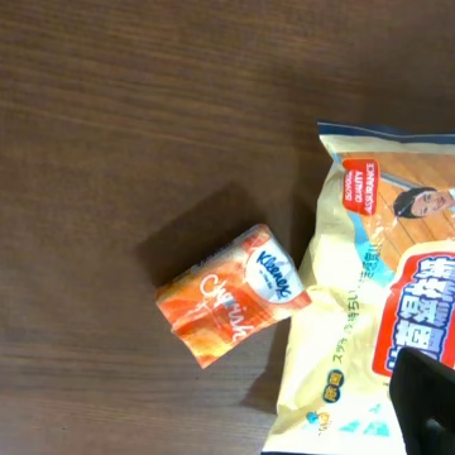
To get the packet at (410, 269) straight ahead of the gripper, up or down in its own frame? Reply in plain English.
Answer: In the gripper frame, the vertical direction toward the packet at (410, 269) is down.
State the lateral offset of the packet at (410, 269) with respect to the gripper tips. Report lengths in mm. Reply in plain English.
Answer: The sideways correction needed to align the end effector with the packet at (410, 269) is 118 millimetres to the right.
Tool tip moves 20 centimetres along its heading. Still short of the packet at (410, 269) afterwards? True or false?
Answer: false
